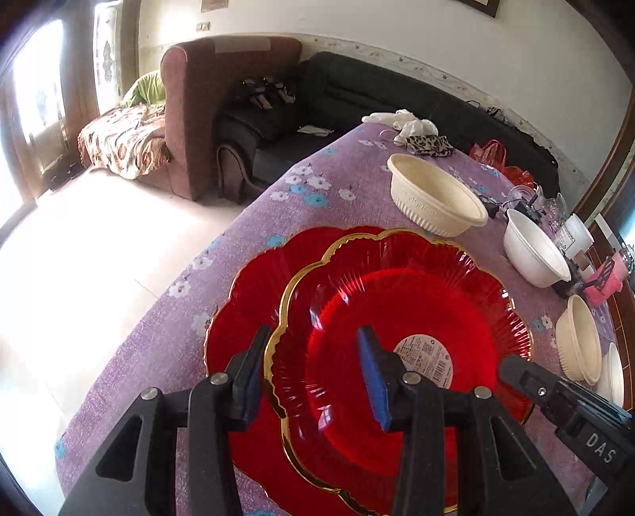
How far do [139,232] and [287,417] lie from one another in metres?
1.44

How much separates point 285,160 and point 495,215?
88.5 cm

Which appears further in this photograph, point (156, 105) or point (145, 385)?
point (156, 105)

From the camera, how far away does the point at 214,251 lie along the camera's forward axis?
0.657ft

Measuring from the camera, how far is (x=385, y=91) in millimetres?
1104

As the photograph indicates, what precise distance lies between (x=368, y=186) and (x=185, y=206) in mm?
1315

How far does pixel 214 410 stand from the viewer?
0.06 m

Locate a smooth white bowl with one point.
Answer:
(534, 250)

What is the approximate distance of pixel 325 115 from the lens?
1.25m

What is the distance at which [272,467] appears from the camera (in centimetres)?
8.6

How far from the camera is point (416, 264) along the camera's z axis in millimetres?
160

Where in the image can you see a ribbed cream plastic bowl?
(433, 195)

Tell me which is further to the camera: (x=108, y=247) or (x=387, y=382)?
(x=108, y=247)

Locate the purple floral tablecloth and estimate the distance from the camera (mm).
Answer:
[302,187], 265 mm

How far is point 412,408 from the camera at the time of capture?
0.208ft

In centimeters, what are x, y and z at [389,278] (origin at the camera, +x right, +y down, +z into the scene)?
(4.7, 0.7, 15.4)

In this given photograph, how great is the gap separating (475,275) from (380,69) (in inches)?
60.34

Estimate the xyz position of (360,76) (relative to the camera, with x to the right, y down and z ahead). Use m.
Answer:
(0.255, -1.127, 1.098)

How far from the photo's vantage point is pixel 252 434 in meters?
0.10

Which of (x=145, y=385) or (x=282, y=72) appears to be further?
(x=282, y=72)
